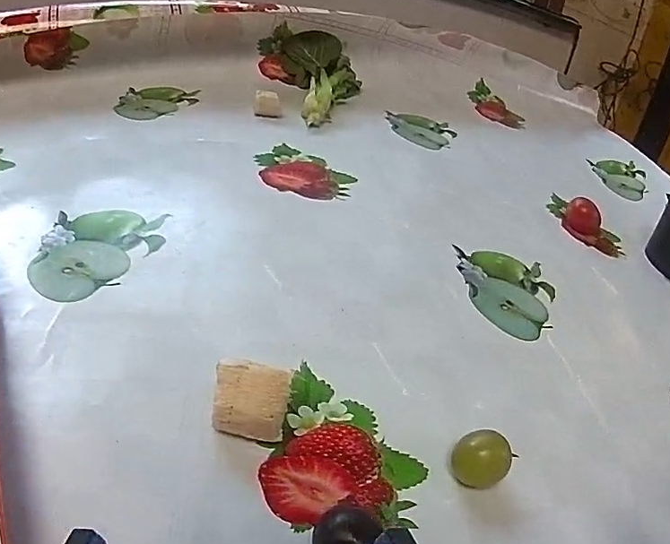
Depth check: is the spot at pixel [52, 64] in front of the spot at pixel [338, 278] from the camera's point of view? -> No
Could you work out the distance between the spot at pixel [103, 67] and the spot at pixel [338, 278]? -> 41.4 cm
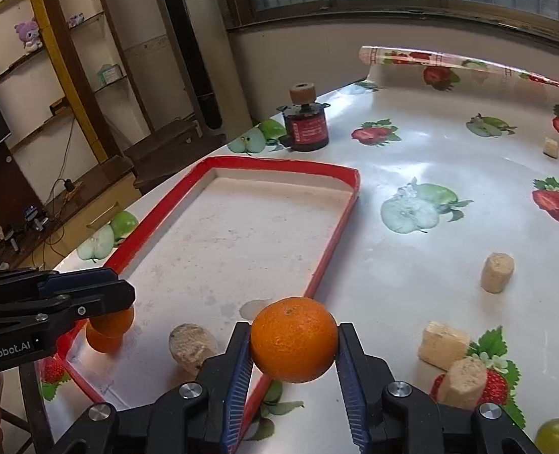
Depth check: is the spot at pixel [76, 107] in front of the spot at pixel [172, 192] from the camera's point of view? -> No
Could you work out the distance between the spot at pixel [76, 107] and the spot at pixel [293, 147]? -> 184.4 cm
